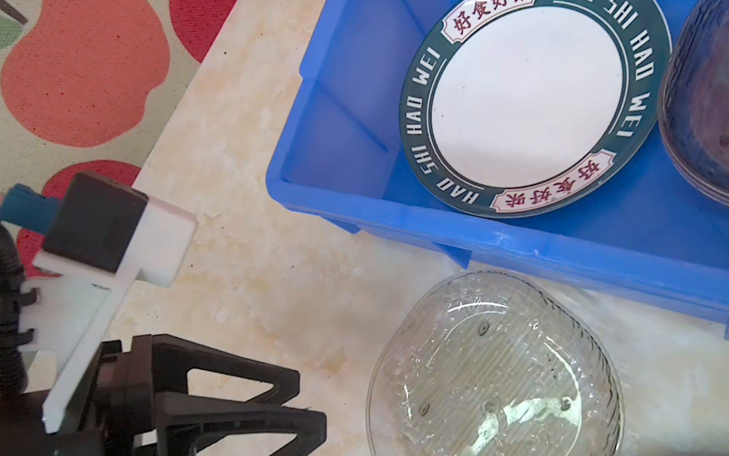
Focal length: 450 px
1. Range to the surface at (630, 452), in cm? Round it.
21 centimetres from the camera.
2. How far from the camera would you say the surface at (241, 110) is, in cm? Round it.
51 centimetres.
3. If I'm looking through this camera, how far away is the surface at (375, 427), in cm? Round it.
30 centimetres or so.
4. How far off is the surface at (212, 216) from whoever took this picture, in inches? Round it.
That's 19 inches.
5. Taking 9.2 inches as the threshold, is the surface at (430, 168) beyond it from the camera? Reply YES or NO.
YES
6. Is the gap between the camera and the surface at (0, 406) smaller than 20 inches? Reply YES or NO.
YES
